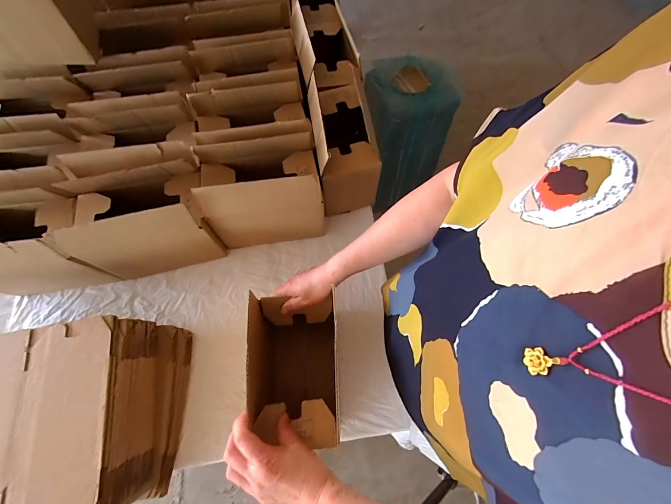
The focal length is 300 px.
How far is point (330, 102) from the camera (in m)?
0.624
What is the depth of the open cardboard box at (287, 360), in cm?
51.2
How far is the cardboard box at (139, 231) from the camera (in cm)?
60.4
